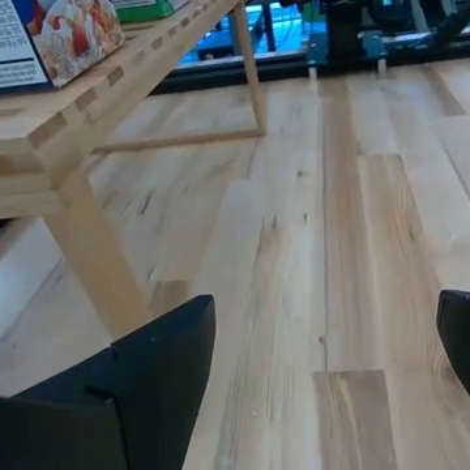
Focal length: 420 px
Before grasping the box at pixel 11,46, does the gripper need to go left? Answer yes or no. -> Yes
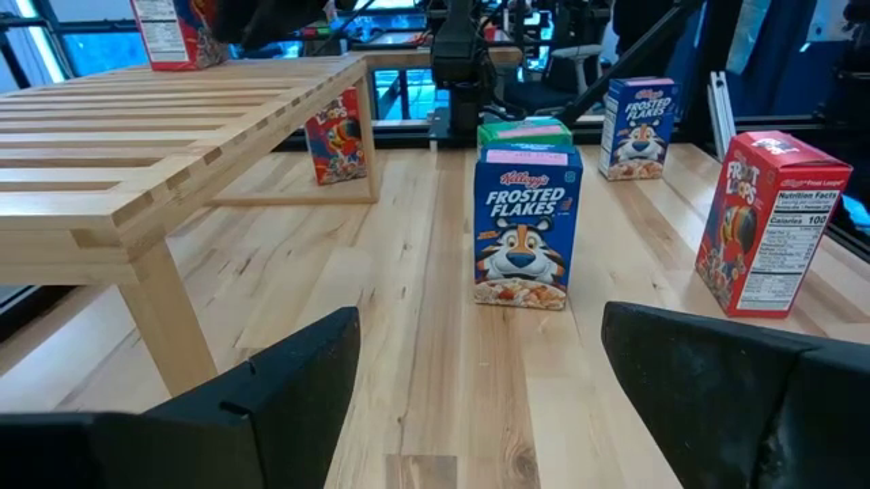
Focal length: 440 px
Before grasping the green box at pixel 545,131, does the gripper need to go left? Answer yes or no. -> No
